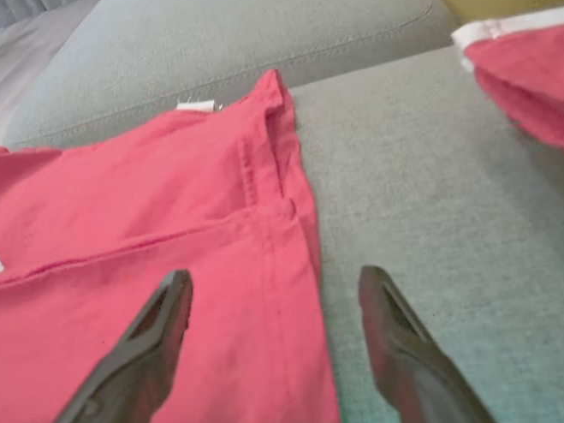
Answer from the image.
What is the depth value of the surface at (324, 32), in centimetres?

45 centimetres.

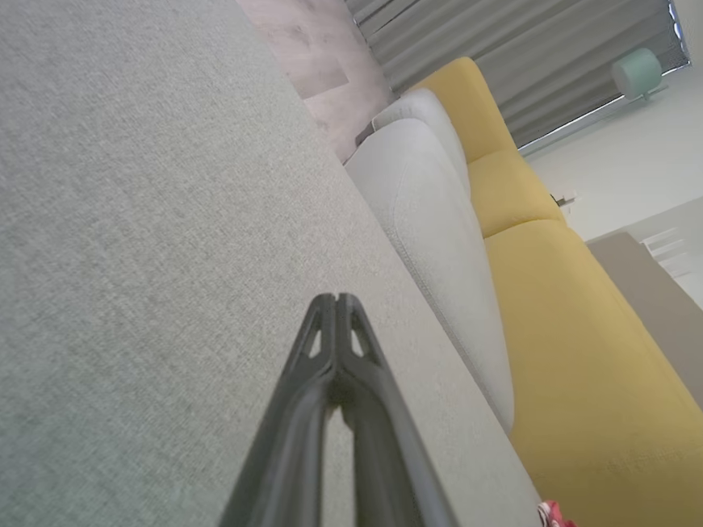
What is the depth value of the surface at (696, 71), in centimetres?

287 centimetres.

